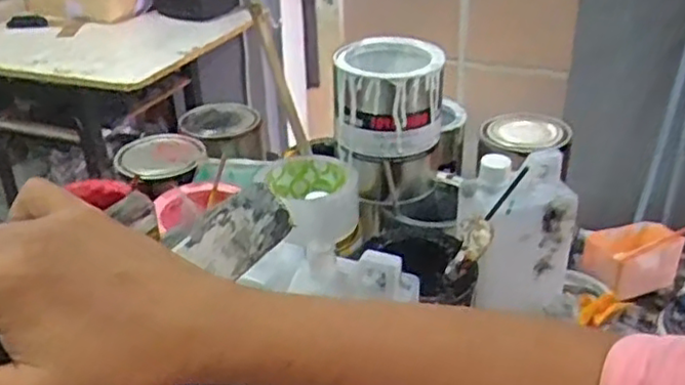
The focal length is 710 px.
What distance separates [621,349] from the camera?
0.374 meters

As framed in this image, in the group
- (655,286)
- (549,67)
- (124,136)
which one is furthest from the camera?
(549,67)

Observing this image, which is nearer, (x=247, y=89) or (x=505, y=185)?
(x=505, y=185)

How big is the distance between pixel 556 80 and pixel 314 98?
0.931m

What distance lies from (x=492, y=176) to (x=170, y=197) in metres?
0.336

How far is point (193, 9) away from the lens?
1946mm

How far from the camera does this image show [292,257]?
0.593m

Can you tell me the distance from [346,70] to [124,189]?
0.988 ft

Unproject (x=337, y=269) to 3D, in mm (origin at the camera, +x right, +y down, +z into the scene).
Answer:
(-4, 60, 549)

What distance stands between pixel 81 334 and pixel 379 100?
1.368 ft

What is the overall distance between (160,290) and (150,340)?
0.079ft

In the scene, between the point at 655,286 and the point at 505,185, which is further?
the point at 655,286

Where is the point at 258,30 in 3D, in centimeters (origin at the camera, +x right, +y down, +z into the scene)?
(-25.8, -50.1, 218.7)

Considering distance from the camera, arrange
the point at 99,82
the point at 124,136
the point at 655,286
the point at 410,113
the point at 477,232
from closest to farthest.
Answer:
the point at 477,232 < the point at 410,113 < the point at 655,286 < the point at 99,82 < the point at 124,136

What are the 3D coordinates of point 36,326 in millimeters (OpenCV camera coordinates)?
(-125, 55, 290)

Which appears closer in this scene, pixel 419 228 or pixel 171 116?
pixel 419 228

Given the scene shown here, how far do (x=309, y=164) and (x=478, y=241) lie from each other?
193 mm

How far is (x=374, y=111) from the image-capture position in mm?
667

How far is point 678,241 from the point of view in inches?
33.18

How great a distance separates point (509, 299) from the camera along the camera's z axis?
665mm

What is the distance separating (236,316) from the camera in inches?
12.62

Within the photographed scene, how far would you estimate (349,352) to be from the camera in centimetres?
33.1

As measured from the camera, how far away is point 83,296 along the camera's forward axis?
30.3 cm
